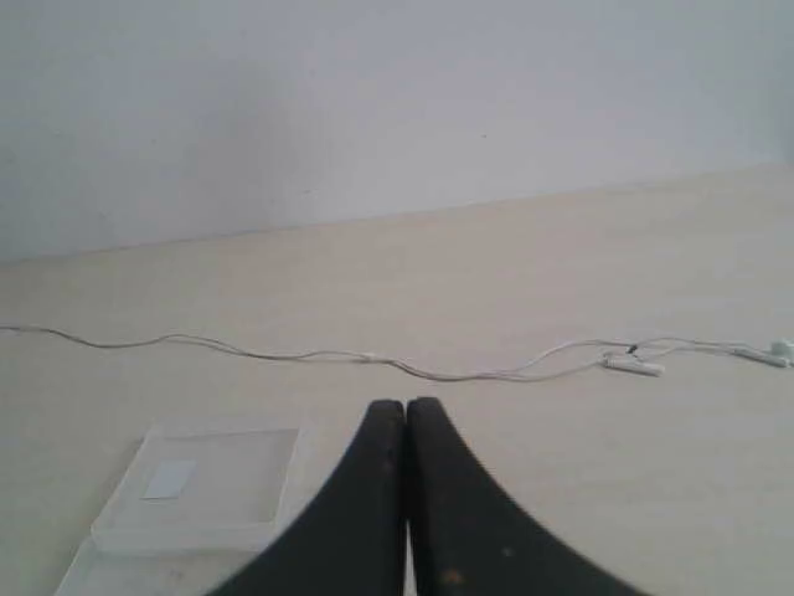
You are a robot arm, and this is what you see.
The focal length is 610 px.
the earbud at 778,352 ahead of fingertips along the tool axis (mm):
276
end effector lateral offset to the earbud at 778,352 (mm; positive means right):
266
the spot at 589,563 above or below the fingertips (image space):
below
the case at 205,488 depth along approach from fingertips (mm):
216
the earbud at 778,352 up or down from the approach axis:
down
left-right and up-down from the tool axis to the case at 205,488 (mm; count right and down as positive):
(-118, 188)
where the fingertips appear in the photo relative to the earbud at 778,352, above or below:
below
